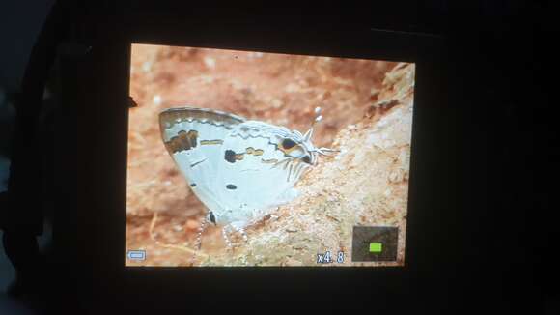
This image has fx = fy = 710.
Hey, how wide's the photo displayed on screen near (266, 160)? Answer in a sentence.
My estimate is 6.0 cm.
Estimate depth: the photo displayed on screen near (266, 160). Tell me briefly.
15.3 cm or so.
